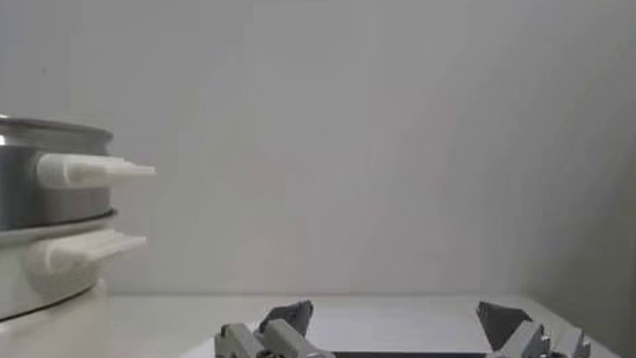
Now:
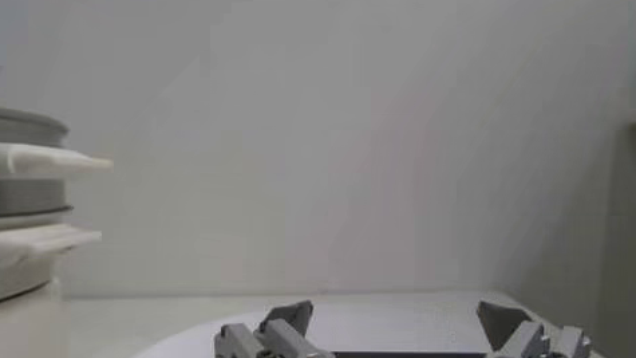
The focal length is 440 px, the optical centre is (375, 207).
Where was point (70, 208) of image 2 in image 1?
[114, 212]
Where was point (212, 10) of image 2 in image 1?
[246, 16]
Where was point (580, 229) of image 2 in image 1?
[613, 237]
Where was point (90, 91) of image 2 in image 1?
[129, 96]
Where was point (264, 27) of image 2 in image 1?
[297, 33]
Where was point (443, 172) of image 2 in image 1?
[474, 178]
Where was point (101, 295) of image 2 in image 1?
[137, 294]
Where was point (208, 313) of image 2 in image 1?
[240, 314]
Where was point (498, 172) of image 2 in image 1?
[529, 178]
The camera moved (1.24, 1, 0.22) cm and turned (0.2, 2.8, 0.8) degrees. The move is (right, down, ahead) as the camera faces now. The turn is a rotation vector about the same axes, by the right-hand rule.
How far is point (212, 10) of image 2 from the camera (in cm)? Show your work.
Same point in image 1: (246, 16)
Lens distortion: small
With the camera's turn undone = (246, 16) rotated by (-0.2, -2.8, -0.8) degrees = (220, 17)
Parallax in x = 220 - 212 = 8 px, too small to triangulate
Depth ≈ 62.7 cm
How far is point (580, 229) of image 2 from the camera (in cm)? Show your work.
Same point in image 1: (613, 237)
Lens distortion: small
With the camera's turn undone = (613, 237) rotated by (-0.2, -2.8, -0.8) degrees = (586, 235)
Parallax in x = 586 - 580 = 6 px, too small to triangulate
Depth ≈ 72.1 cm
